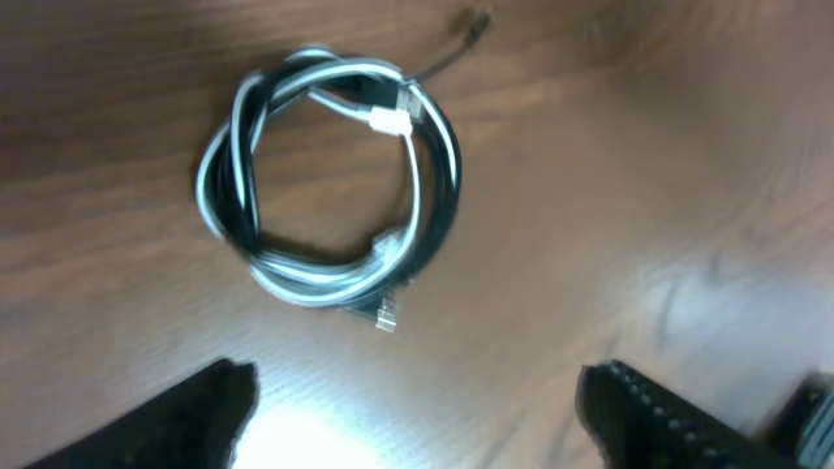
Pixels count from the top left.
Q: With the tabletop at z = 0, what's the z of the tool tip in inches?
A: 5.4 inches
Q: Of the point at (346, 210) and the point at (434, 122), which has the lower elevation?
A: the point at (346, 210)
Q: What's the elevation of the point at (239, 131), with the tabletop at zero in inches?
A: 0.8 inches
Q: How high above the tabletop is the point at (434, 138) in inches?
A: 0.7 inches
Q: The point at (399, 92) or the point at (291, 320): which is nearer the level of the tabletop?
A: the point at (291, 320)
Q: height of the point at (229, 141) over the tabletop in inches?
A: 0.6 inches
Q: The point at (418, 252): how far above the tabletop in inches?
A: 0.8 inches
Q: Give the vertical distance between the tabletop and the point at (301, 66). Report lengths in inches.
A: 0.7 inches
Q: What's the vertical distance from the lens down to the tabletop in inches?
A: 8.8 inches
